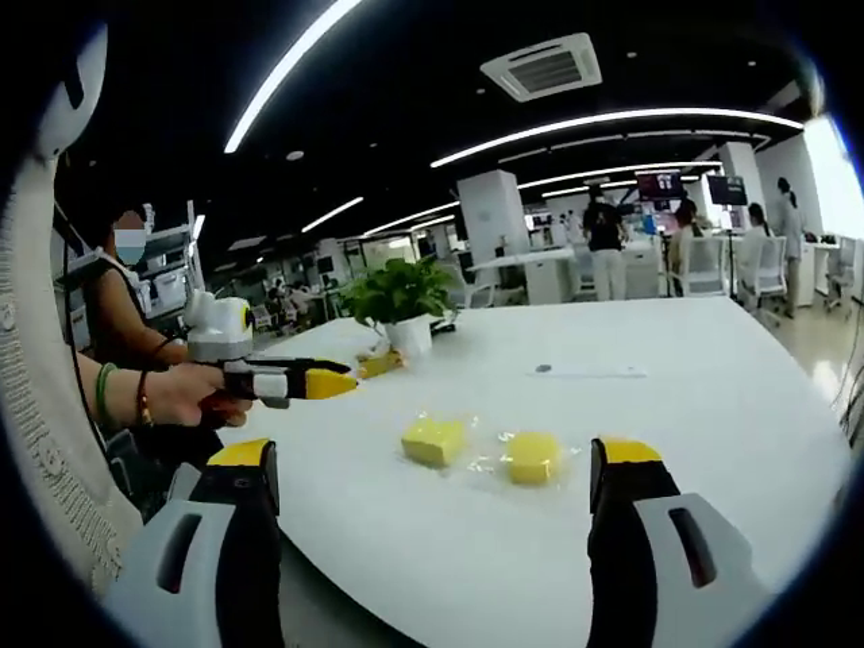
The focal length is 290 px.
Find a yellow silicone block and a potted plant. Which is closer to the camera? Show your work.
Yellow silicone block: at (532, 451), depth ≈ 34.3 cm
Potted plant: at (397, 296), depth ≈ 80.0 cm
Depths: 34.3 < 80.0
Answer: yellow silicone block
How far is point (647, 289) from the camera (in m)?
2.465
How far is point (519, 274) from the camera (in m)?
4.514
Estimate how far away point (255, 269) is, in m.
5.434
